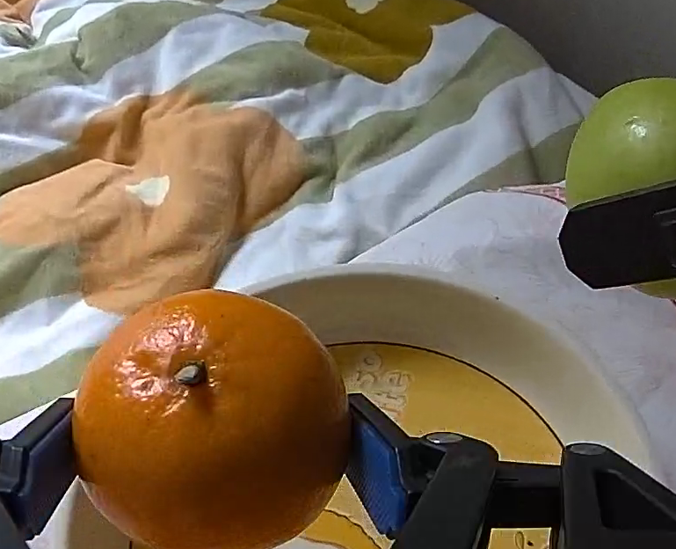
* **the cream plate at (x=530, y=347) depth value:** 24.0cm
* **lens-to-orange at (x=211, y=426) distance:** 11.4cm
* **range to pixel (x=233, y=209):** 56.4cm
* **d(the cream plate at (x=530, y=347), the orange at (x=211, y=426)):** 15.9cm
